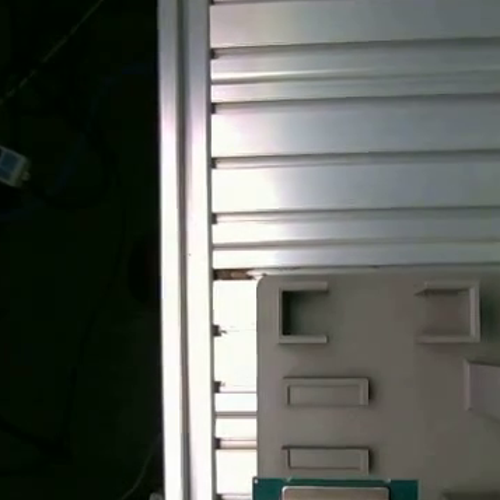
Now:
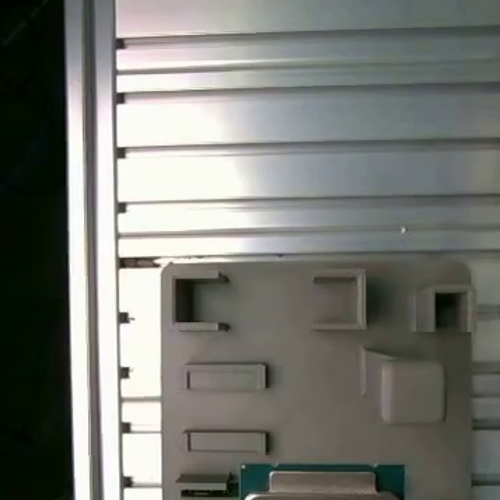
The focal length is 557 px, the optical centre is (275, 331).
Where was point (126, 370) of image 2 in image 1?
[218, 384]
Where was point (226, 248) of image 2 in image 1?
[320, 259]
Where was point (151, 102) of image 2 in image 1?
[246, 112]
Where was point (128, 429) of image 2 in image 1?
[219, 444]
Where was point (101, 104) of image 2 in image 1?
[195, 114]
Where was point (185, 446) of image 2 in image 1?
[284, 462]
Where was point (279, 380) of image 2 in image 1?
[380, 395]
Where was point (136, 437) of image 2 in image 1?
[230, 453]
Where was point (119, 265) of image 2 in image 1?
[213, 277]
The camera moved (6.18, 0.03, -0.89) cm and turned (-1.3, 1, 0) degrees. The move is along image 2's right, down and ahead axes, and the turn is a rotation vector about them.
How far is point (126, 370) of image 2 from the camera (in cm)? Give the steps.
In image 1: (218, 384)
Lens distortion: small
Without the rotation = (218, 384) rotated by (1.3, -1, 0) degrees = (208, 371)
Parallax in x = 208 - 126 = 82 px
Pixels from centre = 208 - 275 = -67 px
Depth = (focal length * move right - pixels from centre * move ahead) / parallax = (557 * 6.18 - (-67) * (-0.89)) / 82 = (3442.26 - 59.63) / 82 = 3382.63 / 82 = 41.3 cm
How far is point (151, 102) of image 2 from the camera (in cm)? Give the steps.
In image 1: (246, 112)
Lens distortion: small
Without the rotation = (246, 112) rotated by (1.3, -1, 0) degrees = (236, 97)
Parallax in x = 236 - 151 = 85 px
Pixels from centre = 236 - 275 = -39 px
Depth = (focal length * move right - pixels from centre * move ahead) / parallax = (557 * 6.18 - (-39) * (-0.89)) / 85 = (3442.26 - 34.71) / 85 = 3407.55 / 85 = 40.1 cm
